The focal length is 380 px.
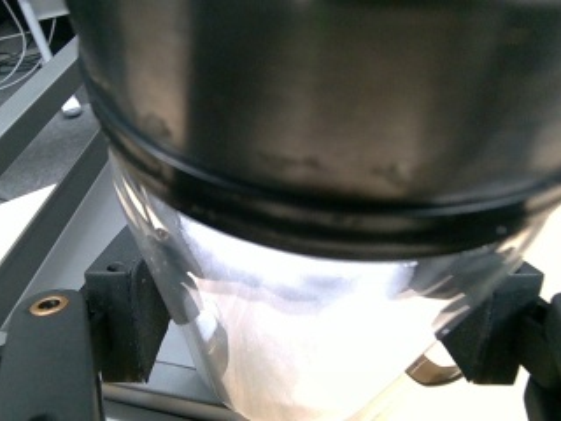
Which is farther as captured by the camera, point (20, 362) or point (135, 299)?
point (135, 299)

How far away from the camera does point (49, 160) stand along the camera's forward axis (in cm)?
130.3

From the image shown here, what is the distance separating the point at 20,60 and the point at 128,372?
81.77 inches

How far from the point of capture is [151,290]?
82 millimetres

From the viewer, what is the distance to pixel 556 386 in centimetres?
6.9

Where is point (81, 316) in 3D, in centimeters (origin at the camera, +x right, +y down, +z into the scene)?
(-3.4, 1.8, 6.3)

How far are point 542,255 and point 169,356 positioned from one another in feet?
1.082

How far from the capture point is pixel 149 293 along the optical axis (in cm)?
8.1

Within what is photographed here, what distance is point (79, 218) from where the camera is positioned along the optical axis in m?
0.169

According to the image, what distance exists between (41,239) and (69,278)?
21 millimetres

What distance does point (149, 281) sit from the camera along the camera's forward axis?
8.1cm

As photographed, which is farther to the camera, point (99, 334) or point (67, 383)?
point (99, 334)

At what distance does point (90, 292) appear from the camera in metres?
0.072

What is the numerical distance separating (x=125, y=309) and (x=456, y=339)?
0.236 feet

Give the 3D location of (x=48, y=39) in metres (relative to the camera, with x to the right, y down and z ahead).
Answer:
(-1.019, -0.750, 1.602)

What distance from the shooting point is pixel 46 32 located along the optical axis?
1.599 m

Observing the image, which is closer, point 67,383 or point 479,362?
point 67,383

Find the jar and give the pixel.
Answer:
(326, 342)
